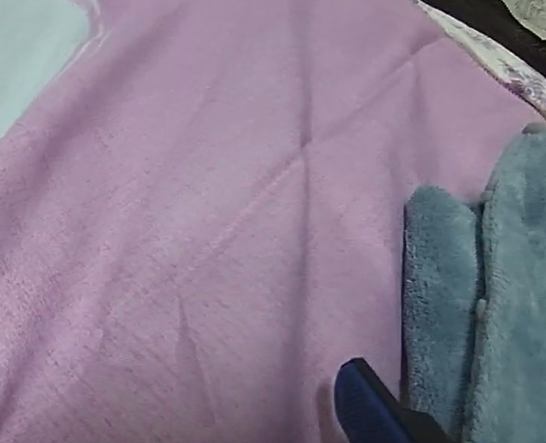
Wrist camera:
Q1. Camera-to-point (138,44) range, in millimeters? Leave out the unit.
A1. 216

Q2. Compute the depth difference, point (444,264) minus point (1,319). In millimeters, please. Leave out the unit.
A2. 61

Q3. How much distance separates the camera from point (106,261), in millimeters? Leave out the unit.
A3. 139

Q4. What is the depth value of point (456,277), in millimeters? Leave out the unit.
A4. 170

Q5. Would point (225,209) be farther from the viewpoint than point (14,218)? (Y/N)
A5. Y

